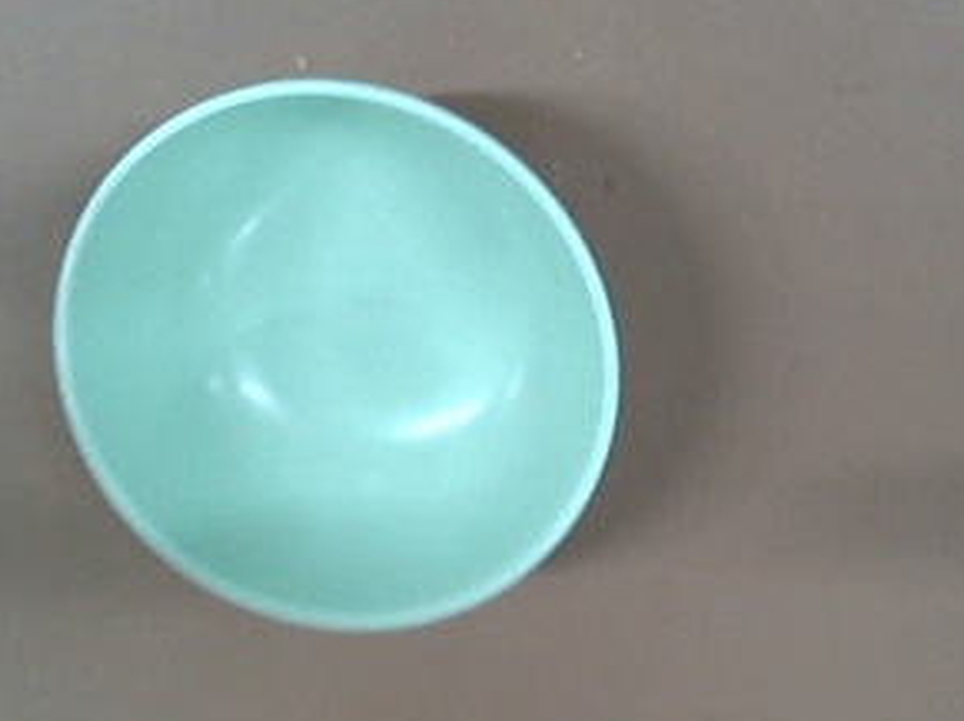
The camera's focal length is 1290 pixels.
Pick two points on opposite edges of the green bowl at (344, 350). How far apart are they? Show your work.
Physical span ~ 13.4 cm
Opposite edges: (58, 355), (616, 355)
Apparent span = 616 - 58 = 558 px
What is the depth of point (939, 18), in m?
0.308
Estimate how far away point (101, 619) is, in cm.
40.1
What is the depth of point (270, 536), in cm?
34.5
